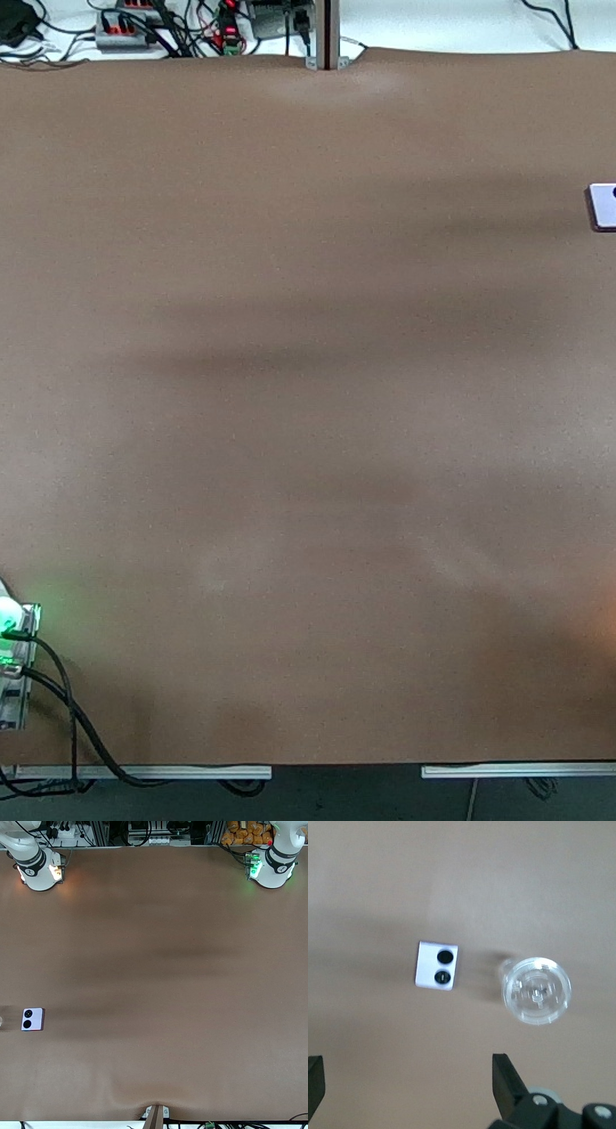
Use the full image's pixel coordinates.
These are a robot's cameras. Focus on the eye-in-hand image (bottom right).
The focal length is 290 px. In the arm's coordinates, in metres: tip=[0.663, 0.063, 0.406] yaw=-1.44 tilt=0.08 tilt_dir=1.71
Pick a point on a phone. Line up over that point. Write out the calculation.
Phone: at (436, 966)
Where the gripper would land: (436, 961)
Gap right in the picture: about 0.000 m
Gap up in the picture: about -0.010 m
Picture right, in the arm's axes = (cos(yaw), sin(yaw)) = (cos(-1.44), sin(-1.44)) = (0.130, -0.991)
Picture up, in the arm's axes = (-sin(yaw), cos(yaw)) = (0.991, 0.130)
Move = gap right * picture right + gap up * picture up = 0.000 * (0.130, -0.991) + (-0.010) * (0.991, 0.130) = (-0.010, -0.001) m
New position = tip + move = (0.663, 0.063) + (-0.010, -0.001) = (0.653, 0.062) m
Distance to move = sqrt((-0.010)^2 + (-0.001)^2) = 0.010 m
Lined up before moving (within 0.02 m)? 0.010 < 0.02, so yes
